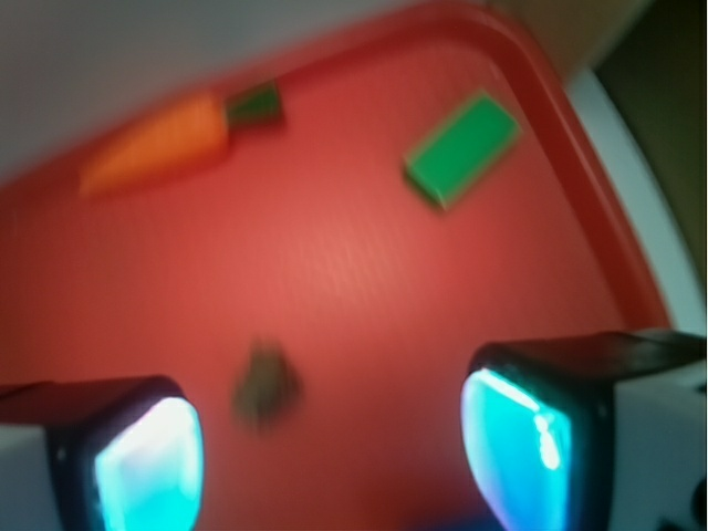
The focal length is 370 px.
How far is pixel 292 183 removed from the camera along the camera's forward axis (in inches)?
8.28

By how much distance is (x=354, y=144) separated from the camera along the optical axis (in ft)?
0.693

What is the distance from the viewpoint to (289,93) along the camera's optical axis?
217 mm

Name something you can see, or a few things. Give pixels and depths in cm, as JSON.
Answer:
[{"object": "carrot", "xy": [156, 147], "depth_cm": 21.5}]

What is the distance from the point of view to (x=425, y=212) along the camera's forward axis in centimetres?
20.4

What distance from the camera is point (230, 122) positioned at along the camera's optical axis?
0.215m

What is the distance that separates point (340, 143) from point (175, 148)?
0.098m

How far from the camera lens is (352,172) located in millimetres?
209

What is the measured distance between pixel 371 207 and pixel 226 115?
10.4cm

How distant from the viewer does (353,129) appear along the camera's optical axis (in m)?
0.212

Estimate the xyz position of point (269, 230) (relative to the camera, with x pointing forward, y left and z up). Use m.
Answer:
(0.208, 0.038, 0.023)

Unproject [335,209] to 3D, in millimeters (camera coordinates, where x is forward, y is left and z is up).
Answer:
(207, 0, 35)

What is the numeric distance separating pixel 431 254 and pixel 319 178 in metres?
0.077

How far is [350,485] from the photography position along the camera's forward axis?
0.624 ft

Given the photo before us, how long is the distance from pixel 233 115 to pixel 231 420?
0.176 metres
